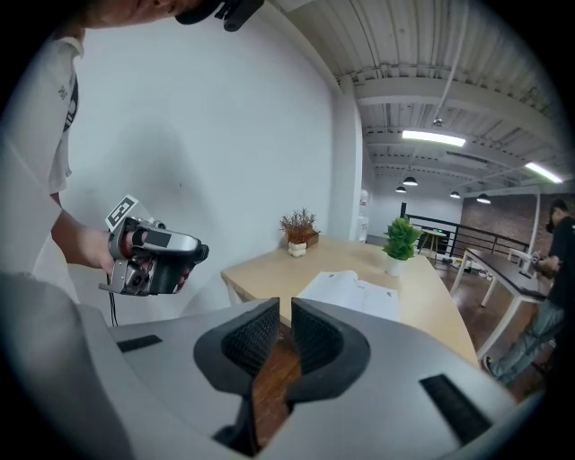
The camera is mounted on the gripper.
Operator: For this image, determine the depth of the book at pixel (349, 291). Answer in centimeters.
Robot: That's 43.4 cm.
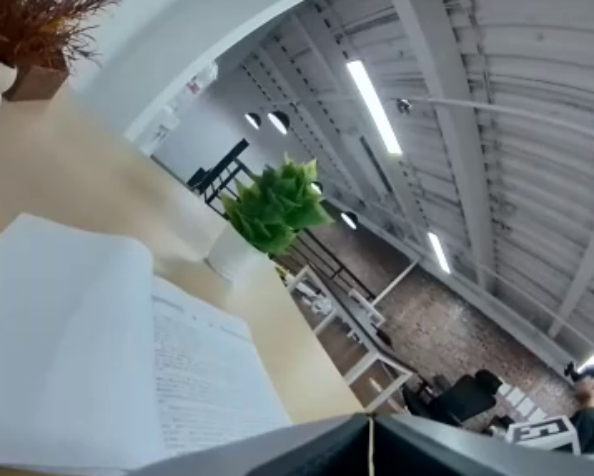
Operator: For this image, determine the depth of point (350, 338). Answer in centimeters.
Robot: That's 381.5 cm.
